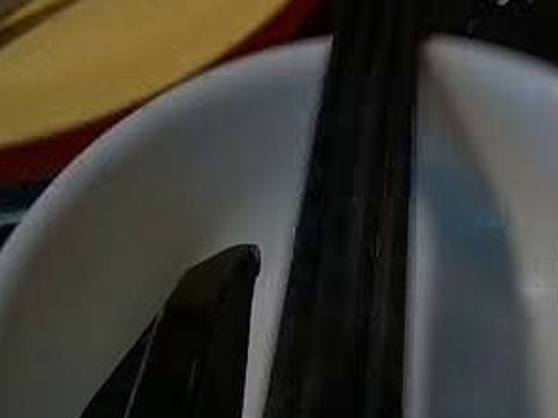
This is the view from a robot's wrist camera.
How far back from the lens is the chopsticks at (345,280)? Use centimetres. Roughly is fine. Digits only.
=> 13
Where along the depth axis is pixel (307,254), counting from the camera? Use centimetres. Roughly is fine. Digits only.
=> 13
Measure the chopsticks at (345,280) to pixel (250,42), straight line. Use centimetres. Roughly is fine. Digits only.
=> 10
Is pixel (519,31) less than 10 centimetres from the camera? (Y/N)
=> N.
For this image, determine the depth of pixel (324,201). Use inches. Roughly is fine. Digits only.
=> 6
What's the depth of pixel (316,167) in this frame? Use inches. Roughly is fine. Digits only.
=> 6
